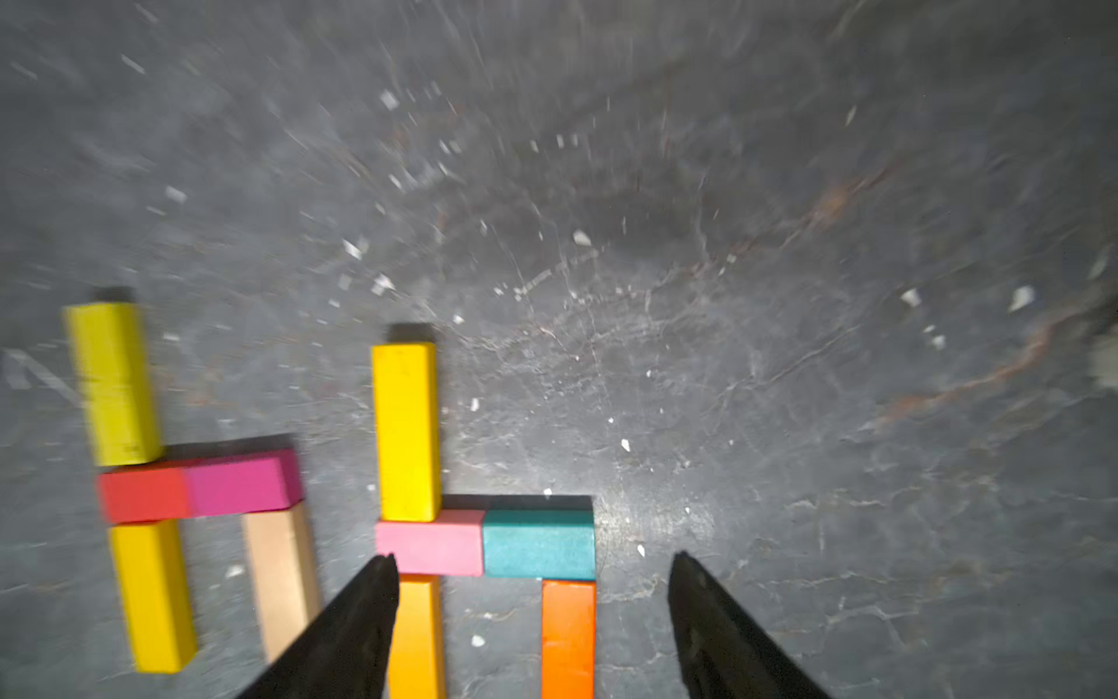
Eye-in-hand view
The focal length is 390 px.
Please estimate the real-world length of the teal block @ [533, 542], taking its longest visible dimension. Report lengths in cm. approx. 5.7 centimetres
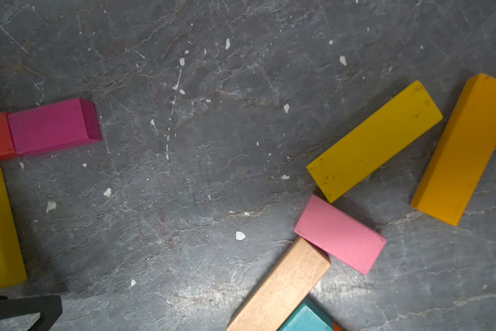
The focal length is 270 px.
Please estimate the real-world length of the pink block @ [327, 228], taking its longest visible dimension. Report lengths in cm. approx. 6.1 centimetres
